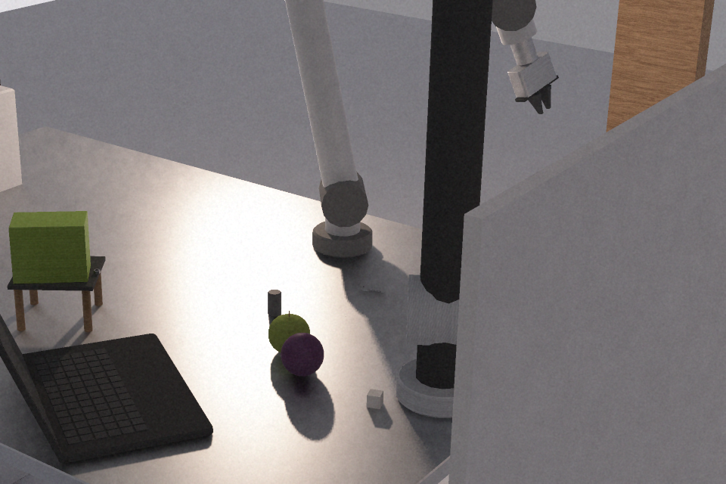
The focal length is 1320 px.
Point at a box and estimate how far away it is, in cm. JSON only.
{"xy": [50, 247], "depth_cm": 209.9}
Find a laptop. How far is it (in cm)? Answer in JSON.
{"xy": [105, 395], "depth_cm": 193.7}
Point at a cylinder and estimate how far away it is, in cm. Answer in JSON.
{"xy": [274, 302], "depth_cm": 221.0}
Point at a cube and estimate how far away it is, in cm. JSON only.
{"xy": [374, 398], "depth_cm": 194.1}
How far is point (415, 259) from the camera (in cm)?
246.2
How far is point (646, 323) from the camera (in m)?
1.715
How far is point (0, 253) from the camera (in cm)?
243.7
